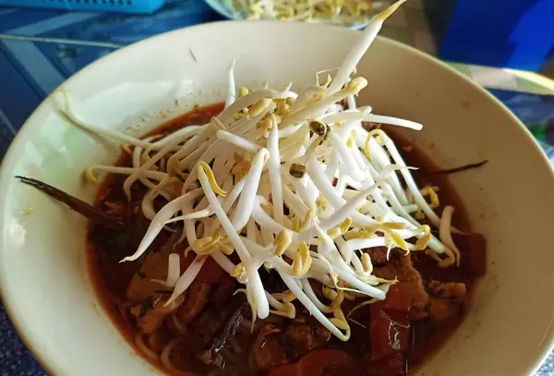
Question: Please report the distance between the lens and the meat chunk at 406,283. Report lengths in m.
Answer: 0.290 m

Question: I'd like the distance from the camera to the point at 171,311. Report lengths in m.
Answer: 0.288 m

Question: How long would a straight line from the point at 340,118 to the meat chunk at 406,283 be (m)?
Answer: 0.064 m

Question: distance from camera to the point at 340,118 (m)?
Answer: 0.283 m

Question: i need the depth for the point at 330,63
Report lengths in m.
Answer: 0.345 m

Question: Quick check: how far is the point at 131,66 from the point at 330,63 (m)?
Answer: 0.084 m

